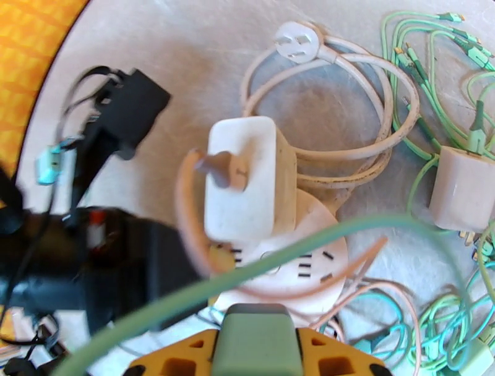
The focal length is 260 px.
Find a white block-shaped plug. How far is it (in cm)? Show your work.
Position in the image: (250, 205)
Opposite edges: (249, 241), (252, 117)
Span in the image = √((252 − 249)² + (241 − 117)²) = 124 px
Real span ≈ 5.5 cm
Distance = focal length × real span / span in the image = 260 × 5.5 / 124 = 11.5 cm
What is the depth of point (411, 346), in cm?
15.3
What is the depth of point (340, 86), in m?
0.182
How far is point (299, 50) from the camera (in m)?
0.184
